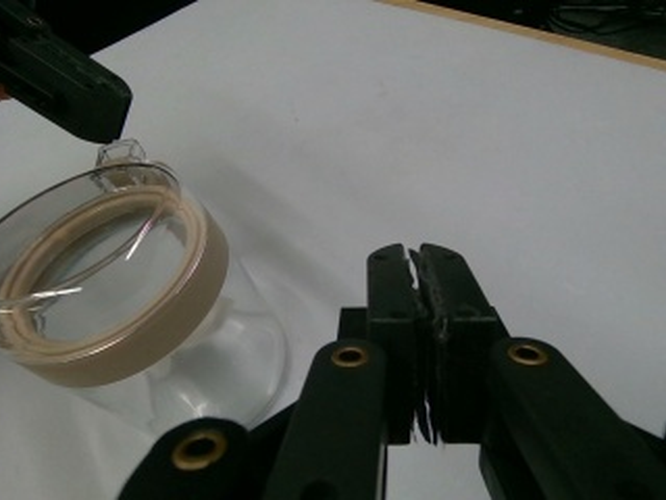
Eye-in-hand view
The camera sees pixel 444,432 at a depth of 3 inches.
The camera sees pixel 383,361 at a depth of 3 inches.
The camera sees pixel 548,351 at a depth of 3 inches.
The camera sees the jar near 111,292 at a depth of 7 inches.
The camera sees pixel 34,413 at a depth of 10 inches.
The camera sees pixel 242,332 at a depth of 10 inches.
